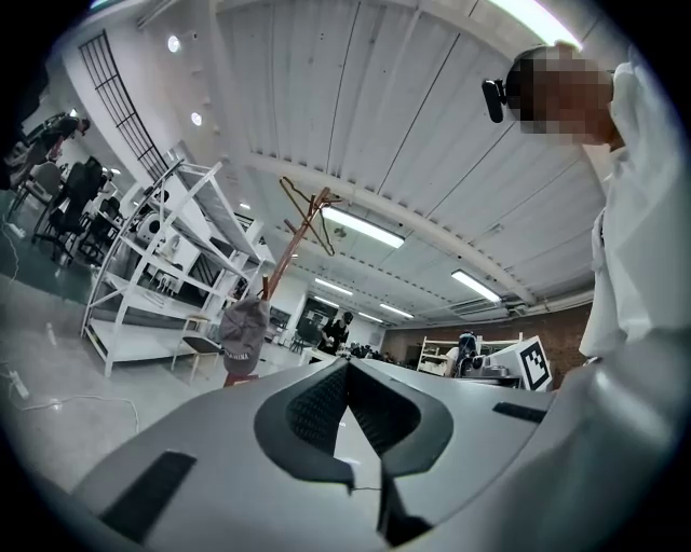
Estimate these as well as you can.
What's the camera depth reading for the rack located at <290, 254>, in cm? No need to be exact. Just the number.
62
depth from camera for the cap located at <244, 333>
Report lengths in cm. No need to be exact. Just the number.
44
Does the surface at <437, 236> lie beyond 100cm of the camera? Return a boolean.
true
which of the surface at <341, 130> and the surface at <418, 274> does the camera see from farther away
surface at <418, 274>
